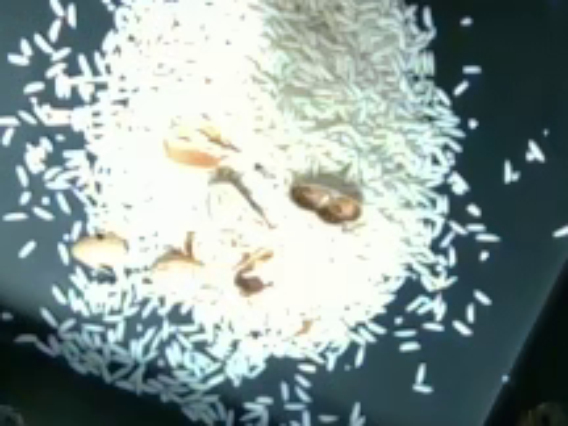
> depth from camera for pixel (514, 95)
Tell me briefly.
The depth is 249 millimetres.
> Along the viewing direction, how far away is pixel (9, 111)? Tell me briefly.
I'd estimate 239 millimetres.
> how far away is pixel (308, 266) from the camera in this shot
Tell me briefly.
Looks like 250 millimetres.
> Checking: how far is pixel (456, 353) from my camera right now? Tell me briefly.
The camera is 262 millimetres from pixel (456, 353).
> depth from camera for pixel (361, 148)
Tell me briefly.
Depth: 245 millimetres.
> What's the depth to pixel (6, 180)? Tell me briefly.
Depth: 242 millimetres.
